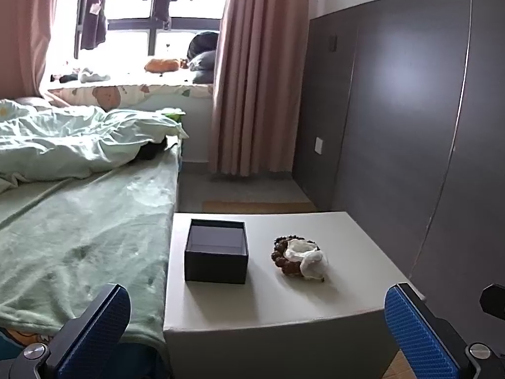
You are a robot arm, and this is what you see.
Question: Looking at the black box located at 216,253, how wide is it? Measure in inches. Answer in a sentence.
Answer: A gripper closing on the black box located at 216,253 needs an opening of about 4.0 inches.

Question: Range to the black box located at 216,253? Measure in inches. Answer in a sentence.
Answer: The estimated depth of the black box located at 216,253 from the camera is 17.9 inches.

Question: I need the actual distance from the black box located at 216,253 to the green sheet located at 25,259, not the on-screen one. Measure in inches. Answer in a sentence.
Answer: The distance of the black box located at 216,253 from the green sheet located at 25,259 is about 14.1 inches.

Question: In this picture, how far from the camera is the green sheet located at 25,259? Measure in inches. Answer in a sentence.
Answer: From where the picture was taken, the green sheet located at 25,259 is about 16.9 inches away.

